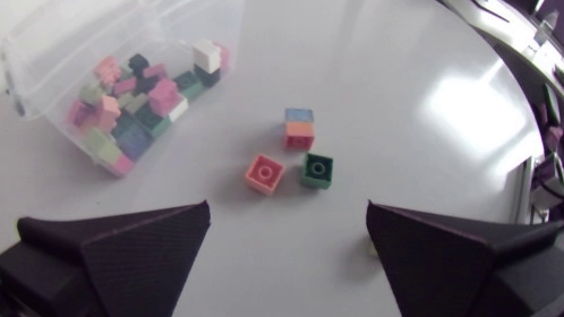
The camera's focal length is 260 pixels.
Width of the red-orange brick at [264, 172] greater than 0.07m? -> no
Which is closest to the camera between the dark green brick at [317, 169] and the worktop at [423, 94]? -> Going with the dark green brick.
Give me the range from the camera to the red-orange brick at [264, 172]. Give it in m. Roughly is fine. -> Roughly 0.27m from the viewpoint.
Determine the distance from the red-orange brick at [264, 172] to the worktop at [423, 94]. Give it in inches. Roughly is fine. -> Best guess: 12in.
